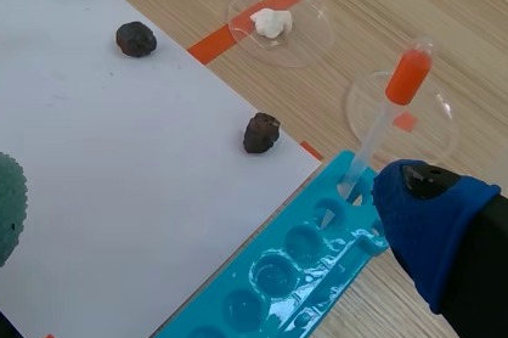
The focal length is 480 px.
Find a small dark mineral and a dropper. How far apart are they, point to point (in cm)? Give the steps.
Small dark mineral: pixel (260, 135), depth ≈ 32.4 cm
Dropper: pixel (415, 63), depth ≈ 18.2 cm
Gap in the image plane ≈ 5.8 cm
Depth gap = 32.4 - 18.2 = 14.2 cm
Straight-line distance = √(gap in the image plane² + depth gap²) = √(5.8² + 14.2²) = 15.3 cm
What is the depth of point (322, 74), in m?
0.39
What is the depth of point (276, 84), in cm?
37.4
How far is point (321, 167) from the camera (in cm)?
34.3
